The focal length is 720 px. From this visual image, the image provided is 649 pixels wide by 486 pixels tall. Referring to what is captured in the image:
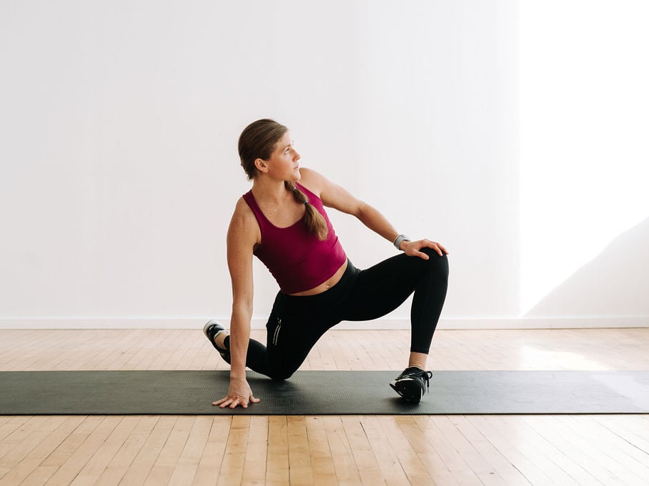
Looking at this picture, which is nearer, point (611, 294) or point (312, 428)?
point (312, 428)

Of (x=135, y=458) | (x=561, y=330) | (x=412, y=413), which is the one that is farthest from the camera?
(x=561, y=330)

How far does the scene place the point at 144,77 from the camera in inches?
186

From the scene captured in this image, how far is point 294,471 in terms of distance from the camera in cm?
171

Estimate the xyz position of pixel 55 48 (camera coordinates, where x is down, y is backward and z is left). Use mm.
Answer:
(-1282, -4707, 1775)

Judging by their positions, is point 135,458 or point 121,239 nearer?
point 135,458

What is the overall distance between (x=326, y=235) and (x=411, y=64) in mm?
2537

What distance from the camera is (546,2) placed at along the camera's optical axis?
4.77 m

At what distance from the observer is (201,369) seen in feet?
10.1

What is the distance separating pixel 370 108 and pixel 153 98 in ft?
4.70

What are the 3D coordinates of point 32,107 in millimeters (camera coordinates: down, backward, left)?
(-893, -4709, 1927)

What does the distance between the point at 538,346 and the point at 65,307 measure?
2.97 metres

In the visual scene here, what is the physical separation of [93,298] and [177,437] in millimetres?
2904

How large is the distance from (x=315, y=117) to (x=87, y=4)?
1673 millimetres

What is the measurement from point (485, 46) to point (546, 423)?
126 inches

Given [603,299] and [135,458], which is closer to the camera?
[135,458]

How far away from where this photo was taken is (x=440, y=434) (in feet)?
6.68

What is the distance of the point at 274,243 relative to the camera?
8.14 ft

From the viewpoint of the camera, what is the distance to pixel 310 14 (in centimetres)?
472

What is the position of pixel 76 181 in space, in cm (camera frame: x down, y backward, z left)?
(-40, -471, 163)

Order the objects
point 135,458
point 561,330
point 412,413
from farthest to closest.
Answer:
1. point 561,330
2. point 412,413
3. point 135,458

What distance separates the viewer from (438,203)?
4749mm

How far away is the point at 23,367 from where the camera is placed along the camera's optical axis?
3164 mm
